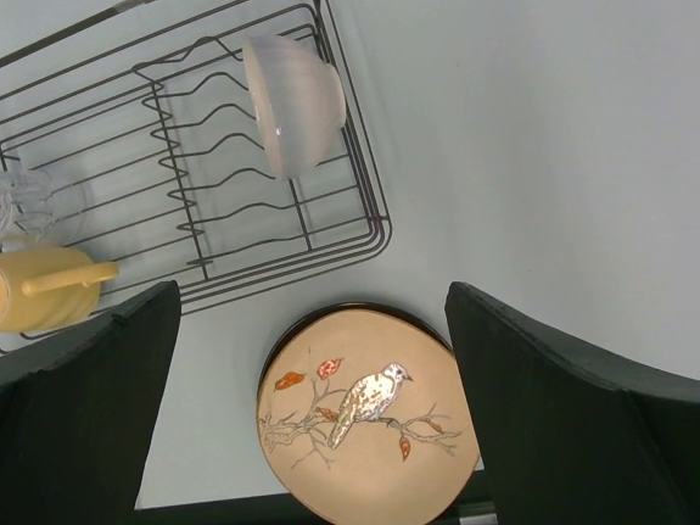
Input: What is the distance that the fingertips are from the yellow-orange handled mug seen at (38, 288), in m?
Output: 0.350 m
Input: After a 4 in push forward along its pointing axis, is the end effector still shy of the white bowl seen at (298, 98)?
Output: yes
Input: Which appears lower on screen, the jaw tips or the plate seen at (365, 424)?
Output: the plate seen at (365, 424)
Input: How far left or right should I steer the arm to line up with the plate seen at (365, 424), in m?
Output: right: 0.048 m
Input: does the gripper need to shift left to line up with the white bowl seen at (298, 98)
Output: yes
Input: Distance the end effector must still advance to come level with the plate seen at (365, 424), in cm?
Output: 6.3 cm
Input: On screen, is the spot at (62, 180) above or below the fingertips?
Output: above
